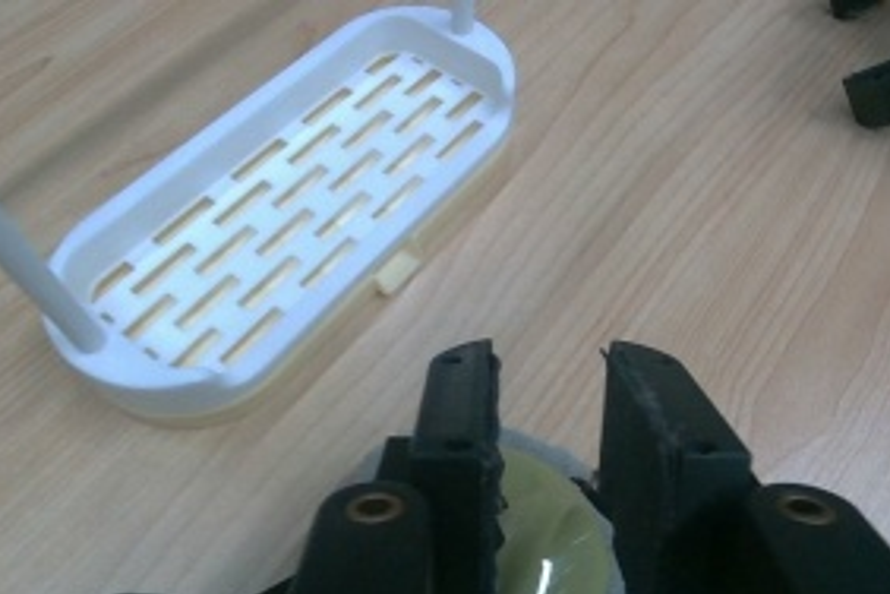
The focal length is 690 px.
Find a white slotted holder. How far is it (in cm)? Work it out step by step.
Pixel: (222, 254)
Edges: (81, 370), (506, 52)
Apparent span = √((506 - 81)² + (370 - 52)²) = 531 px
Physical span ≈ 16.3 cm
Depth = focal length · physical span / apparent span = 690 · 16.3 / 531 = 21.2 cm
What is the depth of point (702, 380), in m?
0.210
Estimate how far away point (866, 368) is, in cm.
21.5
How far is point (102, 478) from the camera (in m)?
0.186
